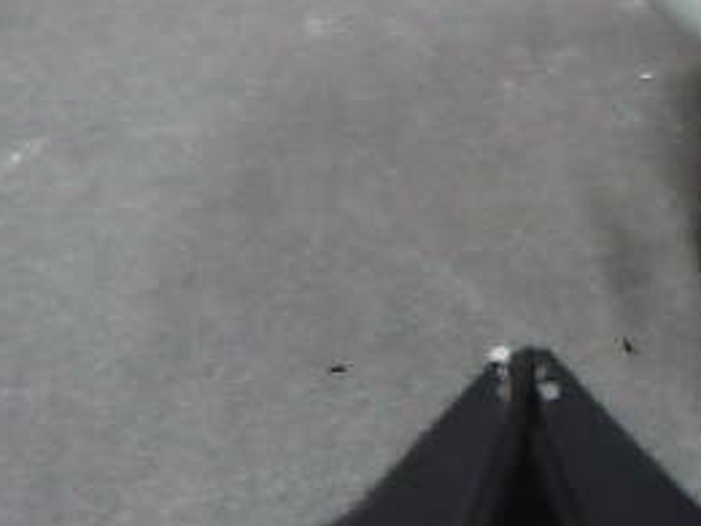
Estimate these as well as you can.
Question: Please report how much more distance separates the camera from the surface at [208, 117] than from the surface at [171, 400].
Answer: By about 10.3 centimeters.

Question: Please report how much more distance separates the camera from the surface at [254, 87] than from the surface at [645, 419].
Answer: By about 14.1 centimeters.

Question: Please report how much more distance separates the camera from the surface at [79, 225] than from the surface at [478, 427].
Answer: By about 26.3 centimeters.

Question: Checking: how far is the surface at [349, 465] from my camera right now?
Answer: I'd estimate 28.8 centimeters.

Question: Determine the distance from the surface at [79, 225] to the surface at [208, 117].
Answer: Roughly 6.3 centimeters.

Question: In three-dimensional space, how far apart are the surface at [349, 465] and the surface at [645, 419]?
Answer: It's about 7.0 centimeters.

Question: Measure the surface at [171, 400] to the surface at [254, 87], straight line.
Answer: Around 15.0 centimeters, point to point.

